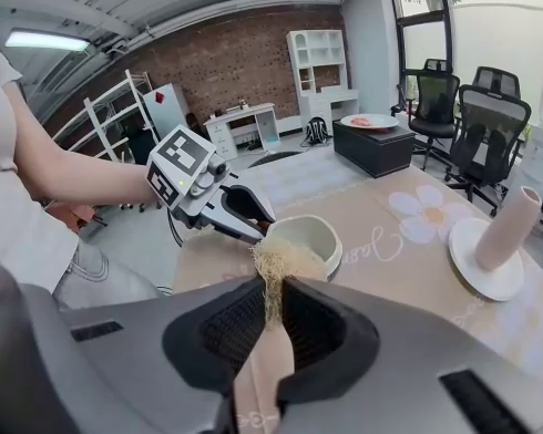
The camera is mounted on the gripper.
Input: What's the distance from my viewpoint to point (246, 245)?
A. 89.2 cm B. 52.1 cm C. 17.8 cm D. 30.4 cm
Output: D
Input: what is distance of point (399, 228) to the camera
A. 52.2 cm B. 111.4 cm C. 24.5 cm D. 11.5 cm
Output: C
Input: Between point (345, 83) and point (399, 228), how far is it?
A. 1532.4 cm B. 3156.2 cm C. 744.0 cm D. 361.3 cm
Output: D
